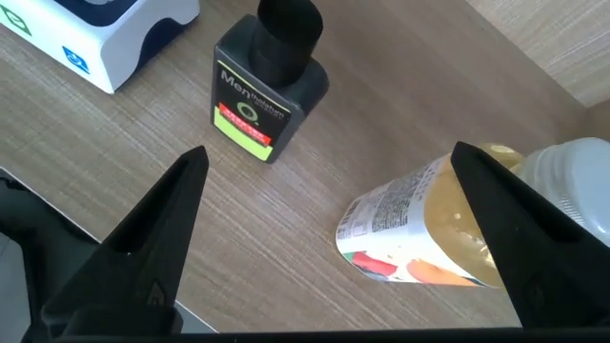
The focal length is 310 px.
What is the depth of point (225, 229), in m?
0.238
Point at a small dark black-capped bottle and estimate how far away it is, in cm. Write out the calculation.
Position in the image: (270, 89)
Endpoints: (224, 35), (315, 104)
Apparent size = √((315 − 224)² + (104 − 35)²) = 114 px
Physical size ≈ 6.2 cm
Depth = focal length × physical size / apparent size = 310 × 6.2 / 114 = 16.9 cm
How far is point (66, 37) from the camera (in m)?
0.196
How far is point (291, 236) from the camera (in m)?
0.253
